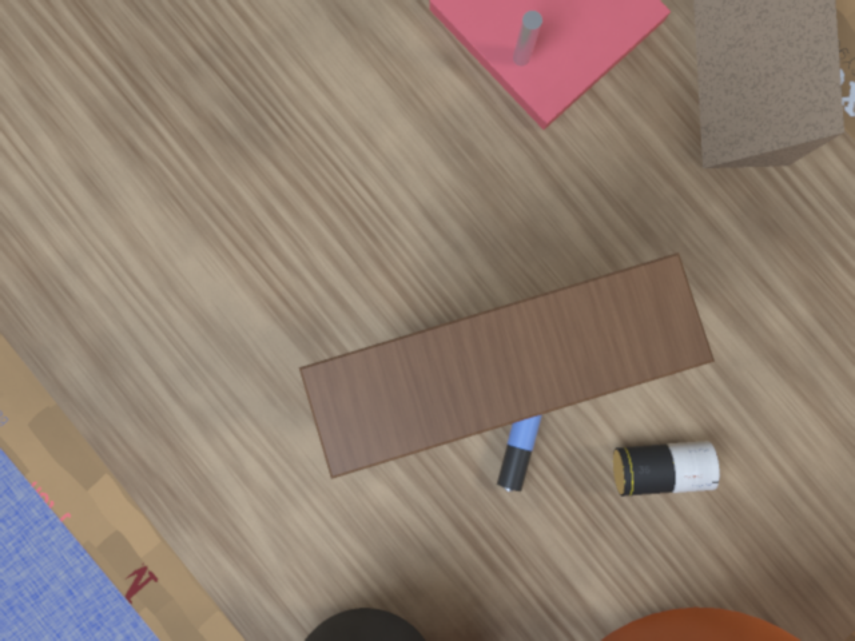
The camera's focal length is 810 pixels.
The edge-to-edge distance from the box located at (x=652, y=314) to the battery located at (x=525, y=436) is 0.2 inches.
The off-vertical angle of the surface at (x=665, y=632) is 2 degrees.
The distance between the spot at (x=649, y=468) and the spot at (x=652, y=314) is 9.1 inches.
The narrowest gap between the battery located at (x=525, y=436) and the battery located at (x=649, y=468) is 1.7 inches.
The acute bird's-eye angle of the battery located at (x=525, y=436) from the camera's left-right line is 75 degrees.
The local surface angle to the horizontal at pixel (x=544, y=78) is 0 degrees.
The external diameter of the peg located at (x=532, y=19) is 0.4 inches.
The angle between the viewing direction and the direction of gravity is 4 degrees.
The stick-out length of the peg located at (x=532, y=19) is 1.9 inches.
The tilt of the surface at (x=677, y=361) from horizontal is 1 degree.
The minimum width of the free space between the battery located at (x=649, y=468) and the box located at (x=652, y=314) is 1.9 inches.
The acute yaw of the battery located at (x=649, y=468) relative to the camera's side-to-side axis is 4 degrees.
